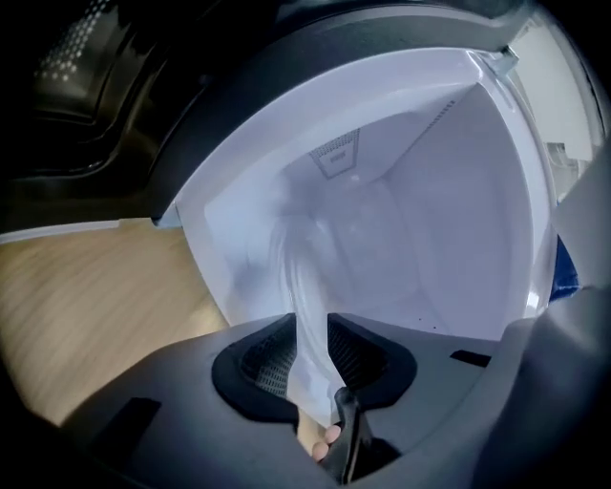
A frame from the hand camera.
The point at (309, 183) vs the point at (301, 111), which is nearer the lens? Answer: The point at (301, 111), by the look of it.
The point at (284, 156) vs the point at (335, 218), which is nearer the lens? Answer: The point at (284, 156), by the look of it.
The point at (179, 265) vs the point at (389, 167), which is nearer the lens? Answer: The point at (179, 265), by the look of it.
How far off is the point at (347, 287) from whoever took this picture? Answer: The depth is 33.9 centimeters.
